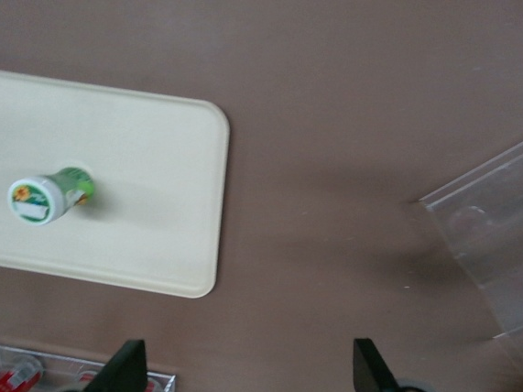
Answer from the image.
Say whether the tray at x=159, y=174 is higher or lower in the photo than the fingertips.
higher
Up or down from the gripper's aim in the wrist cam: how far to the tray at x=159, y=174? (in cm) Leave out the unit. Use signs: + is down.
-7.3
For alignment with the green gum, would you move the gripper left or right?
left
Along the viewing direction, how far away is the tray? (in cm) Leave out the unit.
45.3
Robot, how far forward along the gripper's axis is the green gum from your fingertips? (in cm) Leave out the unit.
23.6
